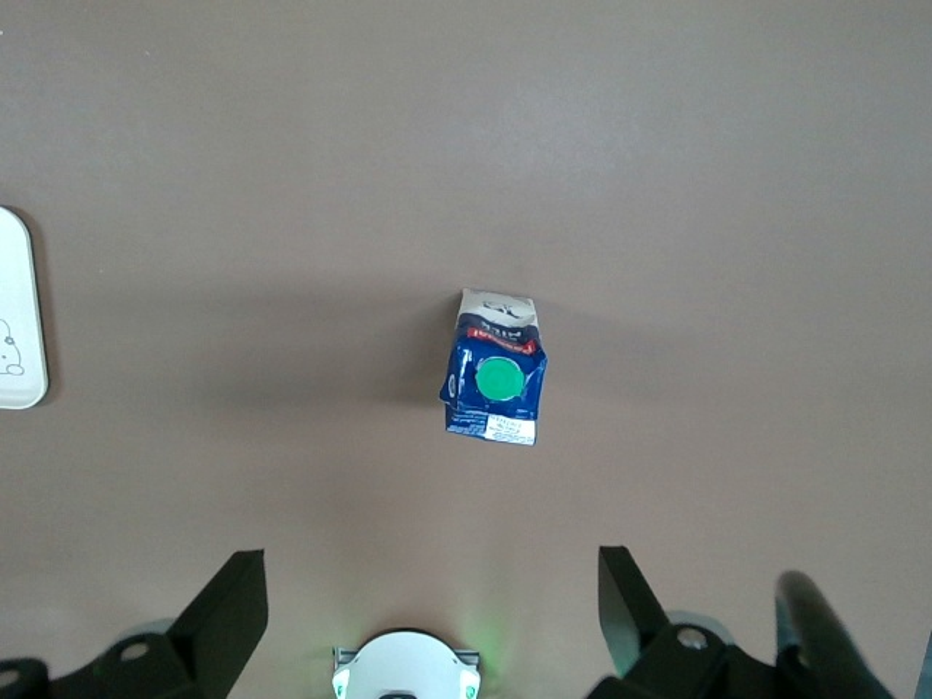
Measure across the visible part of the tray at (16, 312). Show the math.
Real size ≈ 20.2 cm
Edge pixels: (25, 224), (25, 408)
Size in pixels = 408 − 224 = 184 px
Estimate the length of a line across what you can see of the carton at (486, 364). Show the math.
Real size ≈ 7.3 cm
Edge pixels: (449, 359), (543, 374)
Size in pixels = √((543 − 449)² + (374 − 359)²) = 95 px
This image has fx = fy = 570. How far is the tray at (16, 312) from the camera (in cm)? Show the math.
Depth = focal length × real size / size in pixels = 570 × 20.2 / 184 = 62.6 cm
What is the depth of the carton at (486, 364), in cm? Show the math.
Depth = focal length × real size / size in pixels = 570 × 7.3 / 95 = 43.8 cm
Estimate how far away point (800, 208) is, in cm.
57.4
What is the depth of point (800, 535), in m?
0.675
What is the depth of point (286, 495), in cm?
65.9
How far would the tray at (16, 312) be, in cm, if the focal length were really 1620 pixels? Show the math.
Depth = focal length × real size / size in pixels = 1620 × 20.2 / 184 = 177.8 cm
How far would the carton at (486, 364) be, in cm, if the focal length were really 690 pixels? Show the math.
Depth = focal length × real size / size in pixels = 690 × 7.3 / 95 = 53.0 cm
